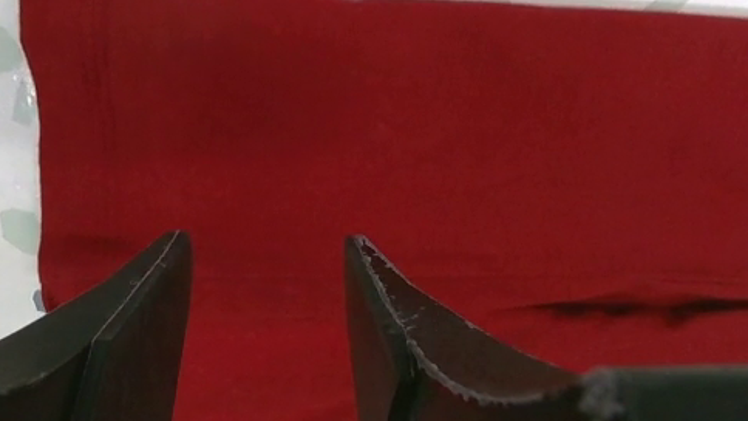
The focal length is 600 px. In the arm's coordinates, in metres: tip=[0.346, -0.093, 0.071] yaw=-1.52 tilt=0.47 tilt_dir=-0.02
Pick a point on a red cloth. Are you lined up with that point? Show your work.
Red cloth: at (564, 169)
Spot straight below the gripper: (265, 155)
Gap right in the image ≈ 0.103 m
Gap up in the image ≈ -0.006 m
Image right, in the arm's axes = (cos(yaw), sin(yaw)) = (cos(-1.52), sin(-1.52)) = (0.051, -0.999)
Image up, in the arm's axes = (-sin(yaw), cos(yaw)) = (0.999, 0.051)
Move = gap right × image right + gap up × image up = 0.103 × (0.051, -0.999) + (-0.006) × (0.999, 0.051) = (-0.001, -0.103) m
New position = tip + move = (0.346, -0.093) + (-0.001, -0.103) = (0.345, -0.196) m
Distance to move = √((-0.001)² + (-0.103)²) = 0.103 m
Lined up (within 0.02 m)? 0.103 ≥ 0.02, so no
